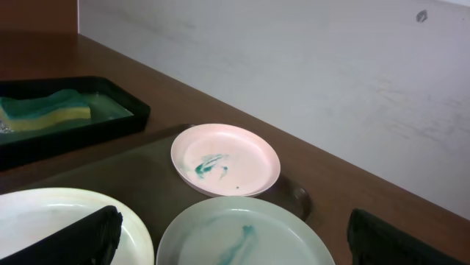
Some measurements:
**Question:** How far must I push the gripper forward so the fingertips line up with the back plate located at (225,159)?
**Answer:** 30 cm

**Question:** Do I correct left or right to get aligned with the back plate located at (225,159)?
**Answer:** Left

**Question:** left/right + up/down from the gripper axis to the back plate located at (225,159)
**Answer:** Left: 1 cm, down: 15 cm

